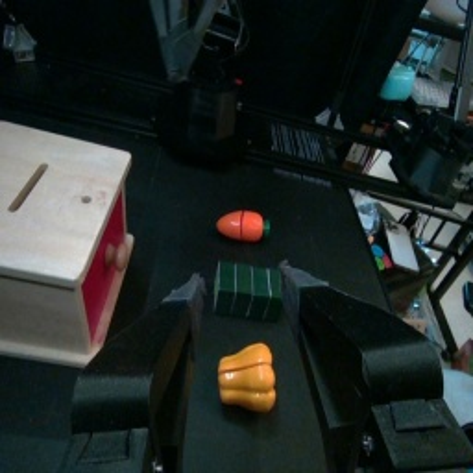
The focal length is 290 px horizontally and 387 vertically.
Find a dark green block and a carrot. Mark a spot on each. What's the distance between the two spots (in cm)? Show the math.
Dark green block: pixel (246, 289), depth ≈ 33.9 cm
Carrot: pixel (242, 226), depth ≈ 41.7 cm
Gap across the image ≈ 5.8 cm
Depth gap = 41.7 - 33.9 = 7.8 cm
Straight-line distance = √(gap across the image² + depth gap²) = √(5.8² + 7.8²) = 9.7 cm
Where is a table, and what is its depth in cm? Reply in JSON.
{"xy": [167, 185], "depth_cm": 47.2}
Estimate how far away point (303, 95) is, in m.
0.691
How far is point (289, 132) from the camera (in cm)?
67.1
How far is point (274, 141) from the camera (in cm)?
63.2
